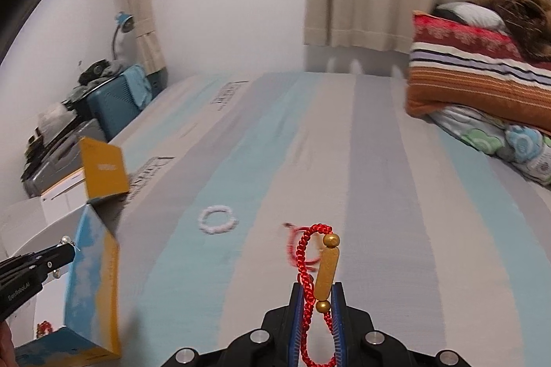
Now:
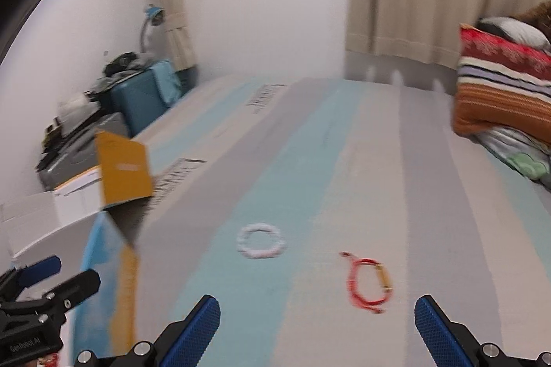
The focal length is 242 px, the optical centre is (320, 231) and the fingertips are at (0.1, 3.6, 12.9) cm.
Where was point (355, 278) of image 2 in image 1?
[294, 243]
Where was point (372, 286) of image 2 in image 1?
[309, 249]
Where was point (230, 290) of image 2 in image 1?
[191, 261]
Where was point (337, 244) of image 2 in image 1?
[281, 217]
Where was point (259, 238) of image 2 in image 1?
[216, 217]
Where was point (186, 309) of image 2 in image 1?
[156, 279]
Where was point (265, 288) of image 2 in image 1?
[219, 257]
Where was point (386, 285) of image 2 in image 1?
[322, 248]
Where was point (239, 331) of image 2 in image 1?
[197, 293]
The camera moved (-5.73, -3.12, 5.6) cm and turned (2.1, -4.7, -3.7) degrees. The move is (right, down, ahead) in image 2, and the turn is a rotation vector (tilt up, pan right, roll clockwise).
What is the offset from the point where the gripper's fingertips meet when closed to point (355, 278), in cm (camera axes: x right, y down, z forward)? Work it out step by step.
In image 1: (294, 243)
Lens distortion: small
With the camera's turn undone = (294, 243) rotated by (-2.1, 4.7, 3.7) degrees = (313, 251)
Disparity in x = 313 - 355 = -42 px
Pixels from centre = 313 - 320 = -7 px
Depth = (focal length × move right - pixels from centre × move ahead) / disparity = (242 × (-5.73) - (-7) × 5.6) / (-42) = (-1386.66 - (-39.2)) / (-42) = -1347.46 / (-42) = 32.1 cm
Right of the camera ≈ 4.8 cm
Down from the camera ≈ 6.4 cm
Offset = (right, down, depth) - fingertips = (4.8, 6.4, 32.1) - (0.1, 3.6, 12.9) = (4.7, 2.8, 19.2) cm
If I closed now, would that point be between the fingertips? no
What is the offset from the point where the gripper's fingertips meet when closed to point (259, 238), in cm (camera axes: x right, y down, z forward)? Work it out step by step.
In image 1: (216, 217)
Lens distortion: too large to triangulate
Depth ≈ 36.4 cm
Right of the camera = (x - centre x) × depth / focal length = (259 - 320) × 36.4 / 242 = -9.2 cm
Down from the camera = (y - centre y) × depth / focal length = (238 - 231) × 36.4 / 242 = 1.1 cm
Offset = (right, down, depth) - fingertips = (-9.2, 1.1, 36.4) - (0.1, 3.6, 12.9) = (-9.3, -2.5, 23.5) cm
If I closed now, would that point be between the fingertips? no
